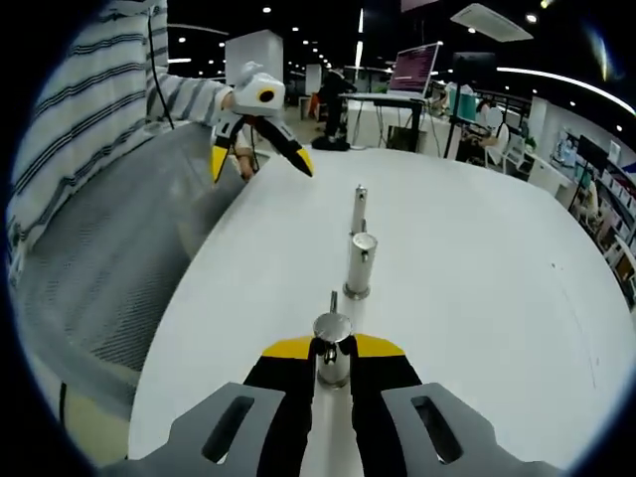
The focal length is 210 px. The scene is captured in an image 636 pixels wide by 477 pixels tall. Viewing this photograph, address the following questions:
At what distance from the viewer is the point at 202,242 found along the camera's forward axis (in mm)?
277

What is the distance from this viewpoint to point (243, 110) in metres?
0.25

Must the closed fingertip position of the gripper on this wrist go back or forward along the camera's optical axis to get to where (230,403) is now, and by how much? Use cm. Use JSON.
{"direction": "back", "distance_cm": 7.8}

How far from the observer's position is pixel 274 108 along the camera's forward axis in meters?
0.27

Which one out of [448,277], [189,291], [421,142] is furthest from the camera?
[421,142]

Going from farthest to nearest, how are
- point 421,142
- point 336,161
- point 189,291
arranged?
1. point 421,142
2. point 336,161
3. point 189,291

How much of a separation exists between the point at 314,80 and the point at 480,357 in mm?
6148

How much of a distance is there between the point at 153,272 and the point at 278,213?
0.20m

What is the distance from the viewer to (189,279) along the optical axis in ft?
0.66

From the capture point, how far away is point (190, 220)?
0.27m

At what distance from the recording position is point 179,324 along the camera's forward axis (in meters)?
0.16

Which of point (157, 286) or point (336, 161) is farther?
point (336, 161)

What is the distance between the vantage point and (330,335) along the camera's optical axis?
0.323 ft

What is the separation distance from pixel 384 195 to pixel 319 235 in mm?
155

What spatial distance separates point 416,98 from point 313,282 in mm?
671

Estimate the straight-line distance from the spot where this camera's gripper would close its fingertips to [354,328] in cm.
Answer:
4.9

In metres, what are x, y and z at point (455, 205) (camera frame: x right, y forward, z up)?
(0.238, 0.340, 0.072)

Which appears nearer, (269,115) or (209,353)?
(209,353)

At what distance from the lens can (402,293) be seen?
19.8 cm

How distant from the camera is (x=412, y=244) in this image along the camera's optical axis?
0.25m

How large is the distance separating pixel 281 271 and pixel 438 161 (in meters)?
0.57

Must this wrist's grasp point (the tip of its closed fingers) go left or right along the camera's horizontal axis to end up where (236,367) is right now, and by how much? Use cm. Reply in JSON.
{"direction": "left", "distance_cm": 7.9}

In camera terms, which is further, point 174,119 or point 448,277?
point 174,119

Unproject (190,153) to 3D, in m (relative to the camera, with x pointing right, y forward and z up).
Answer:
(-0.229, 0.271, 0.149)

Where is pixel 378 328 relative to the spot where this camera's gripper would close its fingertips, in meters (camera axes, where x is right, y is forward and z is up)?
(0.039, 0.044, -0.012)

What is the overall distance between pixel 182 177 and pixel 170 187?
28mm

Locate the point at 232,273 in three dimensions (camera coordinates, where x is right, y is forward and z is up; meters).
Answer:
(-0.106, 0.213, -0.033)
